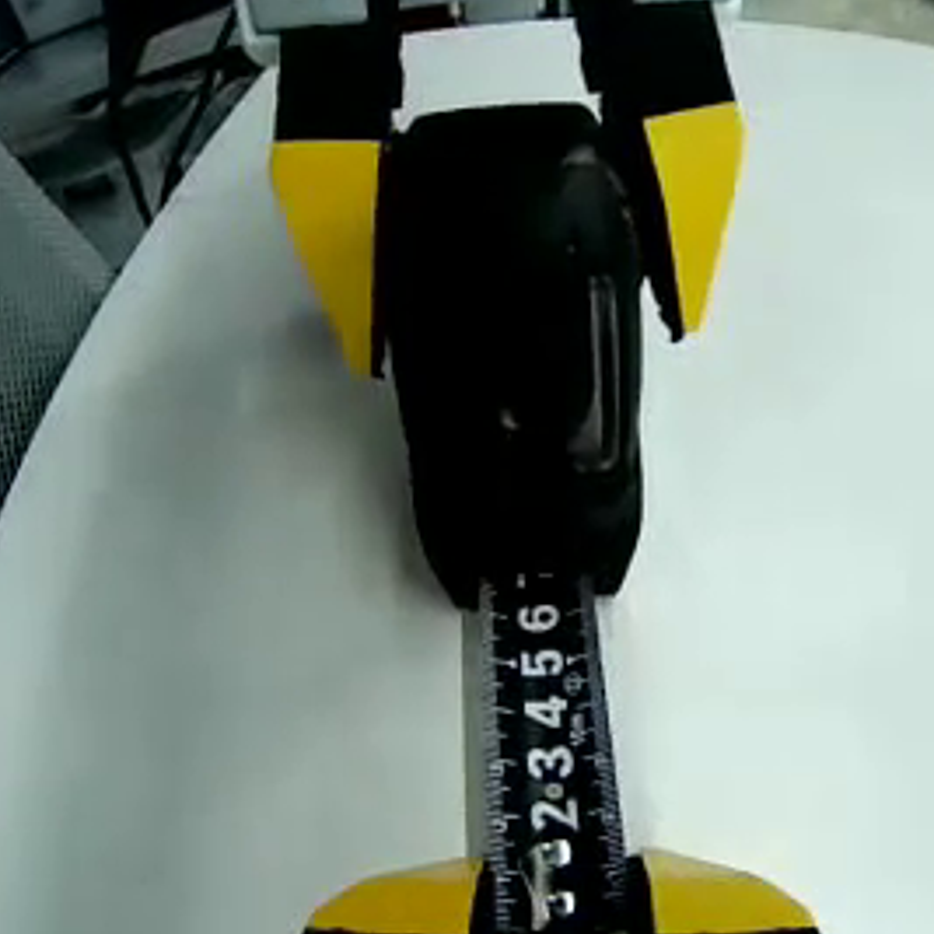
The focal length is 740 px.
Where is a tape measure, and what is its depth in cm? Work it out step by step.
Position in the image: (547, 722)
Endpoints: (482, 764), (611, 752)
Apparent span = sqrt((611 - 482)^2 + (764 - 752)^2) = 130 px
Real span: about 2.3 cm
Distance = focal length * real span / apparent span = 740 * 2.3 / 130 = 13.1 cm
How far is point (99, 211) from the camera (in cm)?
118.5
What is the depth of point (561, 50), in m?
0.38
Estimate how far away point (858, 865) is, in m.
0.12
